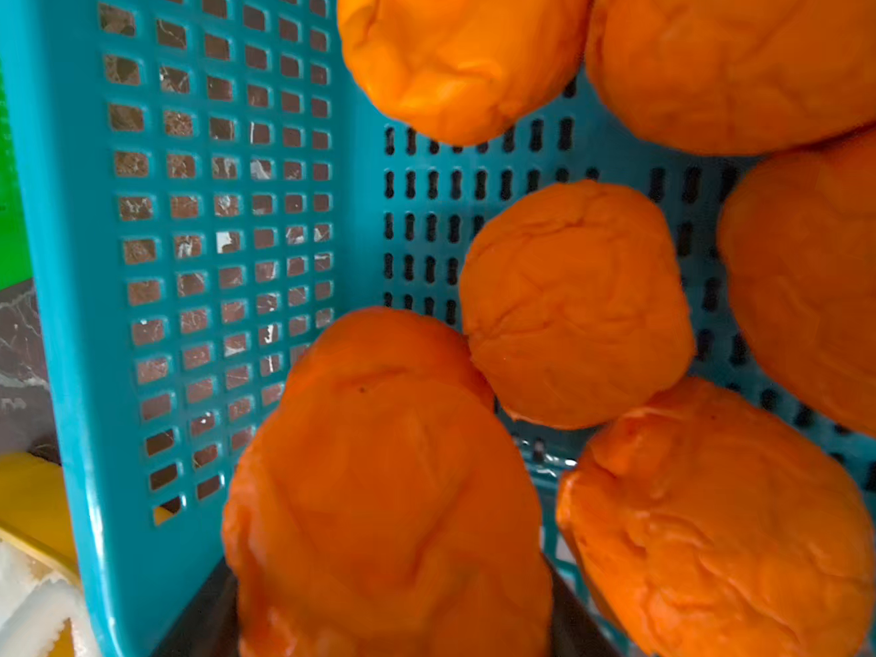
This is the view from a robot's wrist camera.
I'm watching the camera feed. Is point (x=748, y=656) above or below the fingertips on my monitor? Point (x=748, y=656) appears below the fingertips in the photo.
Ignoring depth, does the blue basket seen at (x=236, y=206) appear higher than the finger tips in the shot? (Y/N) Y.
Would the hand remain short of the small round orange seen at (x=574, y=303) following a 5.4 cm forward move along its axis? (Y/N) N
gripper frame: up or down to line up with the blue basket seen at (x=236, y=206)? Shift up.
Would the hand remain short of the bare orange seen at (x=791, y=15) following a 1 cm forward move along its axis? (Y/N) Y
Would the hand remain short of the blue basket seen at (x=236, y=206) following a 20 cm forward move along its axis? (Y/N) N
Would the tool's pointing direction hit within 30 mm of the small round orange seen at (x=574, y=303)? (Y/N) N
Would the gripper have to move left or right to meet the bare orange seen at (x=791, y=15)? Hmm, right.
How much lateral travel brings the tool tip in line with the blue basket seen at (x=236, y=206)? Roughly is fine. Just about 5 cm to the left.
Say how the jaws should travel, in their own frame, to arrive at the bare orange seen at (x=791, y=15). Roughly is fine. Move the gripper 7 cm to the right, 9 cm up and 2 cm forward.
